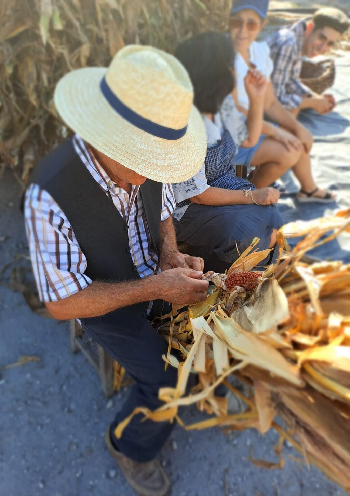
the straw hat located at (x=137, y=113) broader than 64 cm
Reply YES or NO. NO
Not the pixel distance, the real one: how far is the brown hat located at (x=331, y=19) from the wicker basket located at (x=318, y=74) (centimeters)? 51.4 cm
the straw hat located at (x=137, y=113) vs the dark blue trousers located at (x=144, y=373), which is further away the dark blue trousers
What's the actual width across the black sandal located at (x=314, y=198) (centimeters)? 8.7 cm
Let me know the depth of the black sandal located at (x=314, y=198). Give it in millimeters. 2809 mm
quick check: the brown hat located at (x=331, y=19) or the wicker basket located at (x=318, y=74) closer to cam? the brown hat
